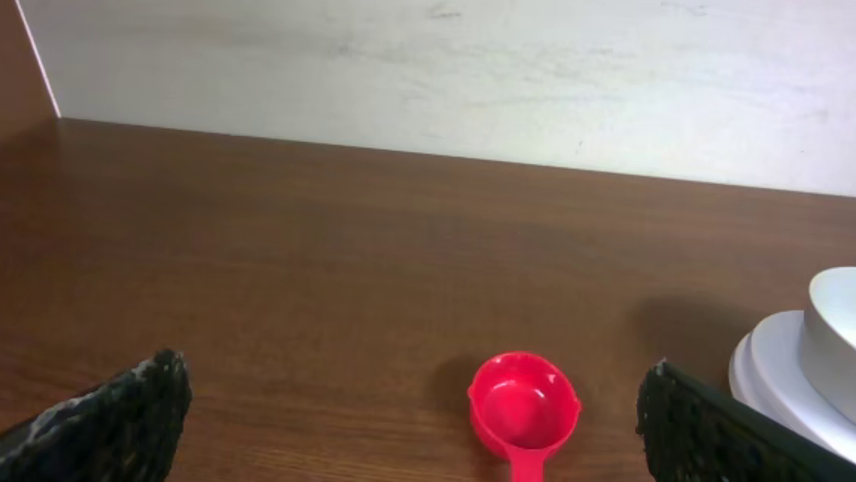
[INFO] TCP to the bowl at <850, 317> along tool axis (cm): 17.4
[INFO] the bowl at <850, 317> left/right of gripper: right
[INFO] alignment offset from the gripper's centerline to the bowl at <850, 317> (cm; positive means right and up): (27.2, -12.0)
